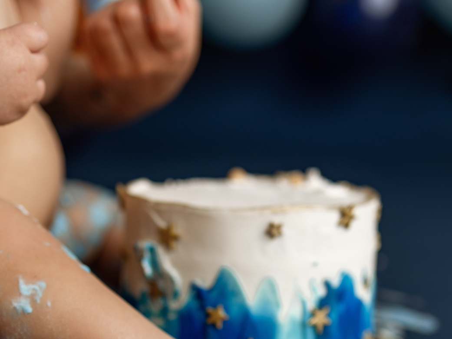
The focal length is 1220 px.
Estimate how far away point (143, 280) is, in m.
0.78
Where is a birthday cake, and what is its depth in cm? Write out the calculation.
Location: (258, 268)
Edge pixels: (127, 227), (372, 302)
Span in pixels = √((372 − 127)² + (302 − 227)²) = 256 px
Physical span ≈ 15.8 cm
Depth = focal length × physical span / span in pixels = 1220 × 15.8 / 256 = 75.3 cm
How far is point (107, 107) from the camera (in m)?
0.90
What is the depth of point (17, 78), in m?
0.66
